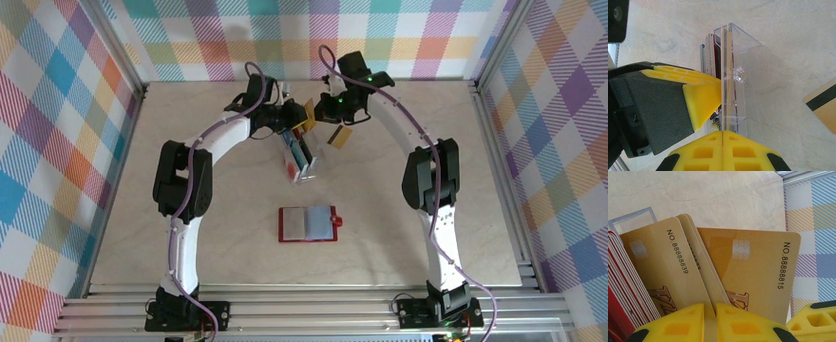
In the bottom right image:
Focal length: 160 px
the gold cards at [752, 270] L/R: Right.
